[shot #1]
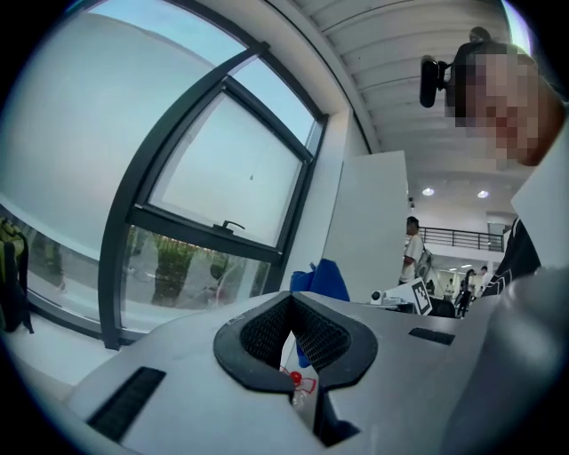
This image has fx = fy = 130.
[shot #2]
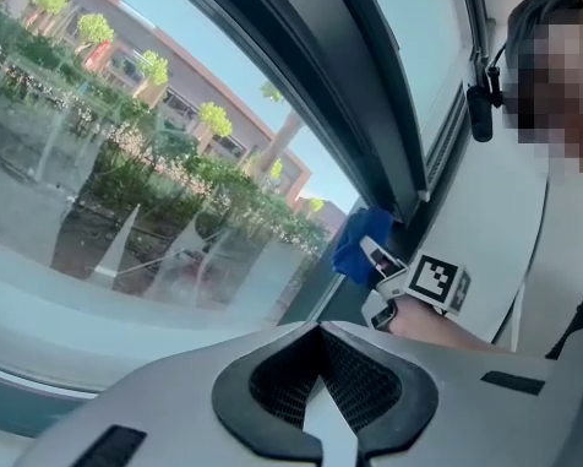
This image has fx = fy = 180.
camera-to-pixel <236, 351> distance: 0.07 m
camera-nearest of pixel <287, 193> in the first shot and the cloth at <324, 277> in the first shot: the cloth at <324, 277> in the first shot
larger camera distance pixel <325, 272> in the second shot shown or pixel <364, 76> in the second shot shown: pixel <325, 272> in the second shot shown
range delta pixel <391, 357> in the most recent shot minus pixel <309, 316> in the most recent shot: -0.40 m
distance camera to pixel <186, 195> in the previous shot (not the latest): 0.56 m
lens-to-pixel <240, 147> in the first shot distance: 0.72 m
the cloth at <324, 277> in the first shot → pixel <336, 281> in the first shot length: 0.02 m
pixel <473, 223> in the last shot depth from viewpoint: 0.31 m
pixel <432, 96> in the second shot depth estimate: 0.34 m
